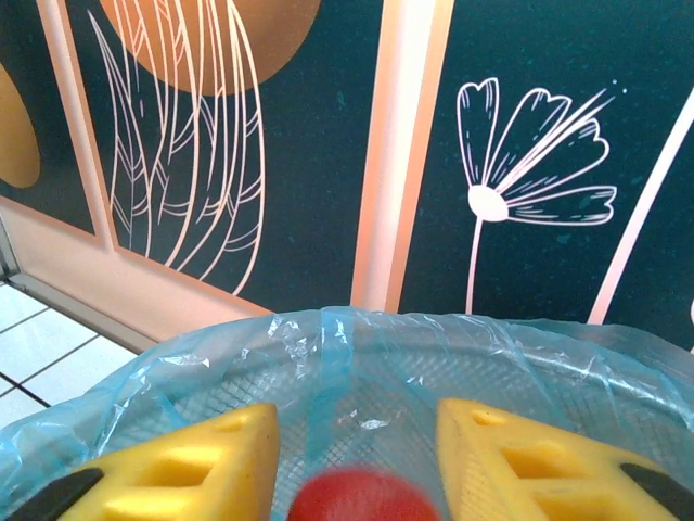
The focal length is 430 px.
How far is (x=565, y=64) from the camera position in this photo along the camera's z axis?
22.7 centimetres

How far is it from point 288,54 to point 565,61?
0.178m

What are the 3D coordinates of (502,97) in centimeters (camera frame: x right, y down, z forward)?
(9.1, -9.8, 24.8)

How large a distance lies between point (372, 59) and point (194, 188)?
8.42 inches

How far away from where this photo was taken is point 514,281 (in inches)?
11.59

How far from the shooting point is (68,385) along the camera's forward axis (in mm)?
465

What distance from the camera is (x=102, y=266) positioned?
1.787 feet

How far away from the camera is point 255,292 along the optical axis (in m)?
0.426

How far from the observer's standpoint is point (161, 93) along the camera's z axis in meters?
0.371

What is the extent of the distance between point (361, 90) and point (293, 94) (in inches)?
2.18

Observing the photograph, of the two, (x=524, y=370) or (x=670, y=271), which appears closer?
(x=524, y=370)

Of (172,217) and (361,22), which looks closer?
(361,22)

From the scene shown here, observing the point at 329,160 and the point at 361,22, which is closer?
the point at 361,22

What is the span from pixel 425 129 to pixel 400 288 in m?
0.124

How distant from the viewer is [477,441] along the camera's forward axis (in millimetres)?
70

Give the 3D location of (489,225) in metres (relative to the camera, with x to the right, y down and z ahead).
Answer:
(0.095, -0.027, 0.285)

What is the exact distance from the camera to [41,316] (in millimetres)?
555

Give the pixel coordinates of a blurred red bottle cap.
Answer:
(363, 499)
